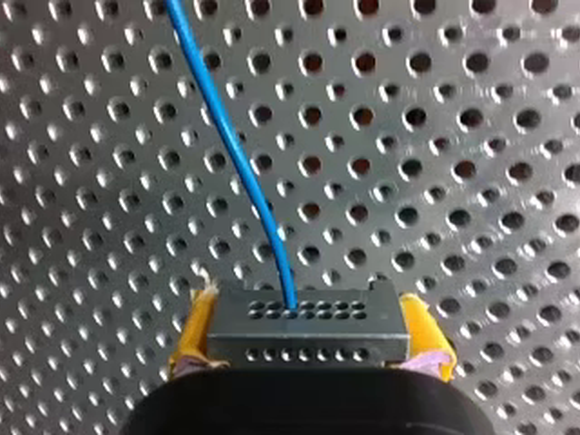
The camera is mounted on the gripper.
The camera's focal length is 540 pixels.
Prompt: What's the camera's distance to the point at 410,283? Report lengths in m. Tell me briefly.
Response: The camera sees the point at 410,283 at a depth of 0.231 meters.

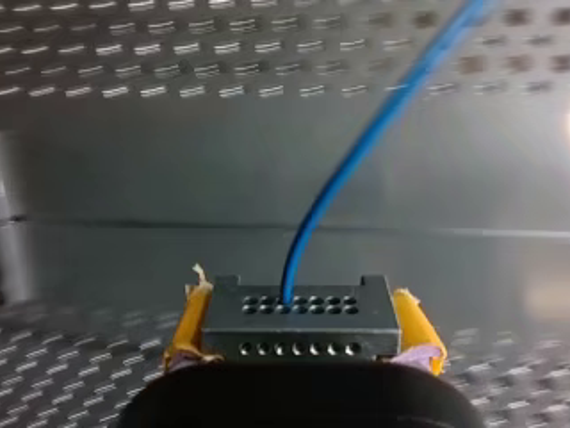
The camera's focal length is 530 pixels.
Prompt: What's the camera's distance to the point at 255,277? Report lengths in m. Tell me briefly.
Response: The camera sees the point at 255,277 at a depth of 0.285 meters.

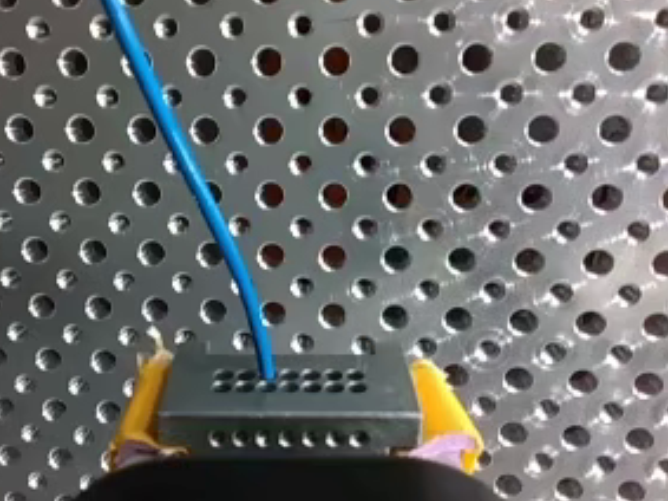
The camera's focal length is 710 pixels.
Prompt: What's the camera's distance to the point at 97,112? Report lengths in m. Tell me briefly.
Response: The camera sees the point at 97,112 at a depth of 0.220 meters.

